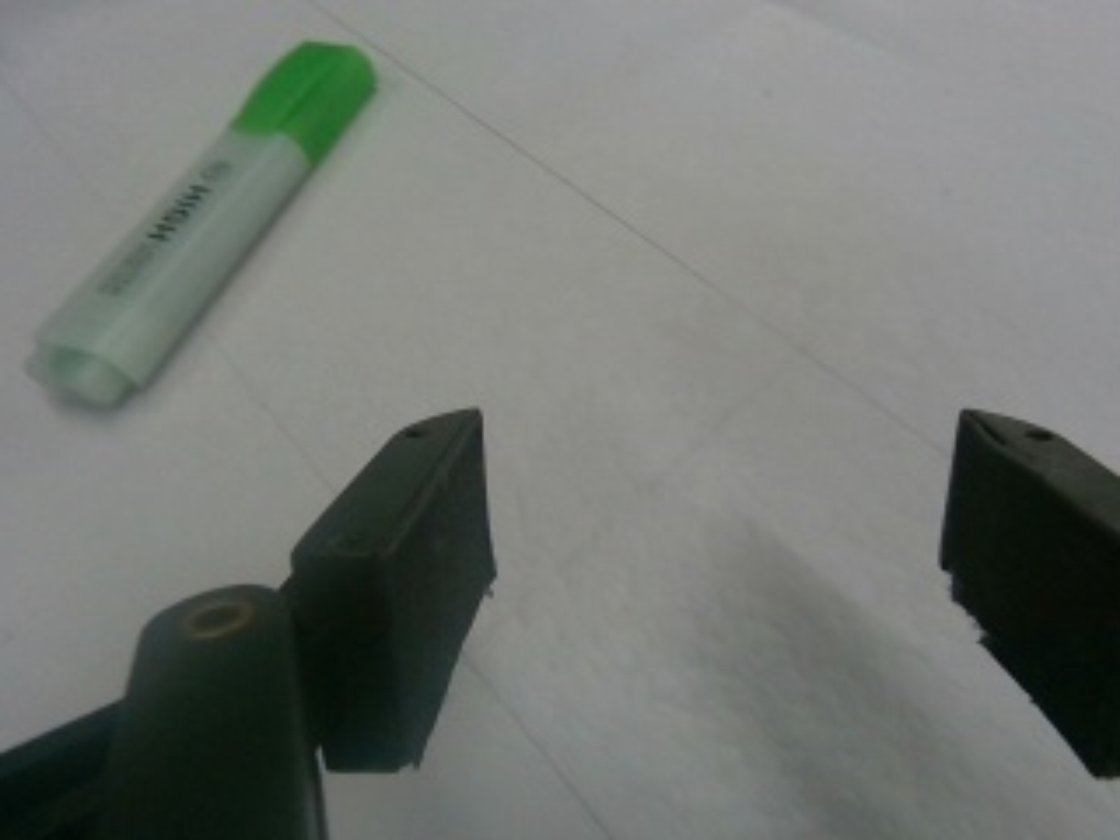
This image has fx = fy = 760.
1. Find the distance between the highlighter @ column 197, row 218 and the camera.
185 millimetres.
